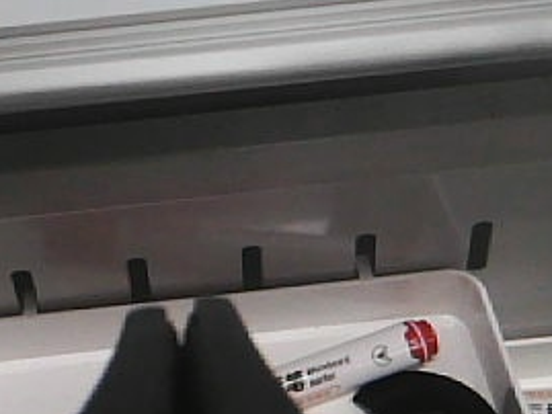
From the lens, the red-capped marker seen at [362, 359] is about 14.1 in away.
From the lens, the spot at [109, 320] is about 14.3 in away.
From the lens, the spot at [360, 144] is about 12.2 in away.
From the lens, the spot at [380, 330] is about 14.6 in away.
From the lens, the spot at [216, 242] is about 13.7 in away.
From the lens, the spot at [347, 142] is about 12.1 in away.
